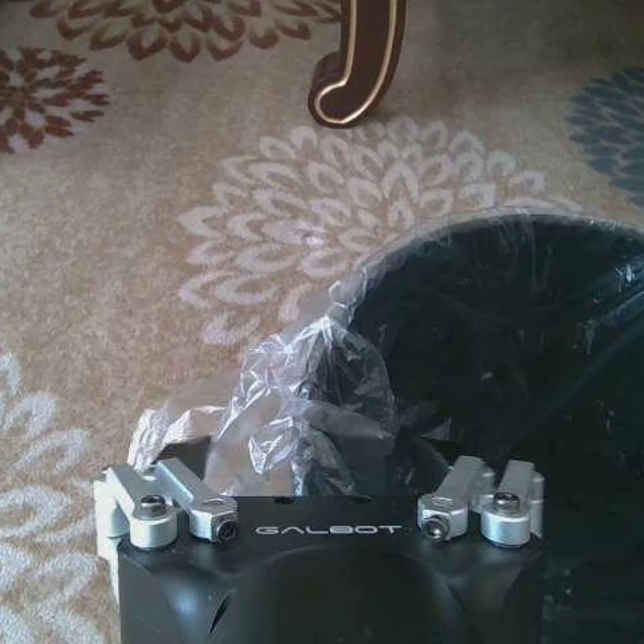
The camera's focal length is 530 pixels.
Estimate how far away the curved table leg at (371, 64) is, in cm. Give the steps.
True size: about 6.9 cm
Edge pixels: (336, 52), (393, 73)
Size in the image = sqrt((393 - 336)^2 + (73 - 52)^2) = 61 px
Depth = focal length * true size / size in the image = 530 * 6.9 / 61 = 60.0 cm
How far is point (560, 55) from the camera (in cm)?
78.4
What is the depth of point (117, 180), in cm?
59.0
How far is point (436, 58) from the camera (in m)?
0.761
